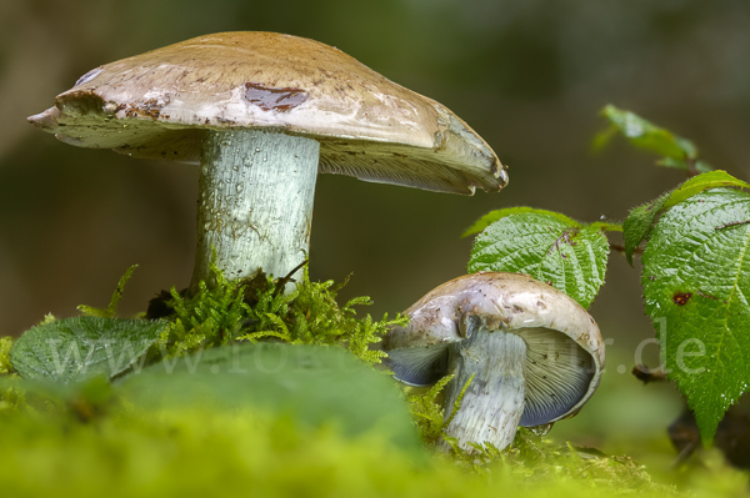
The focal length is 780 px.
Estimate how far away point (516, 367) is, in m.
0.167
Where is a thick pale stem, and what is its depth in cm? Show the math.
Position in the image: (255, 202)
Edge pixels: (234, 278), (273, 132)
Size in the image = √((273 − 234)² + (278 − 132)²) = 151 px
Actual size ≈ 3.3 cm
Distance from the camera = focal length × actual size ÷ size in the image = 780 × 3.3 ÷ 151 = 17.0 cm
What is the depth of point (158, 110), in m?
0.139
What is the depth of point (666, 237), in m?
0.155
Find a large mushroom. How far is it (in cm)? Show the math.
Position in the image: (269, 134)
Edge pixels: (29, 119), (501, 167)
Size in the image = √((501 − 29)² + (167 − 119)²) = 474 px
Actual size ≈ 9.7 cm
Distance from the camera = focal length × actual size ÷ size in the image = 780 × 9.7 ÷ 474 = 16.0 cm
